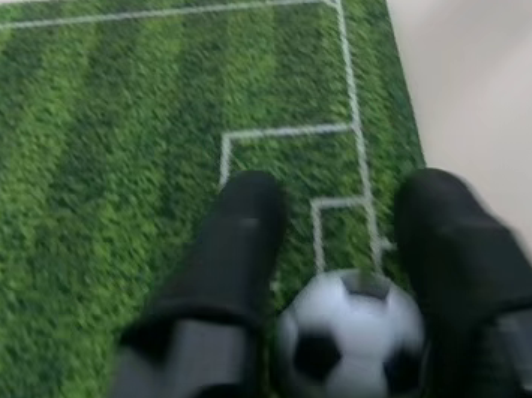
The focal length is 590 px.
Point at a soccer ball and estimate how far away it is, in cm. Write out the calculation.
Position in the image: (349, 341)
Opposite edges: (276, 357), (424, 357)
Apparent size = 424 - 276 = 148 px
Actual size ≈ 2.0 cm
Depth = focal length × actual size / apparent size = 590 × 2.0 / 148 = 8.0 cm
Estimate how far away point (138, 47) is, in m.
0.163
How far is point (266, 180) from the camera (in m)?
0.101
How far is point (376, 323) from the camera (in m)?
0.076
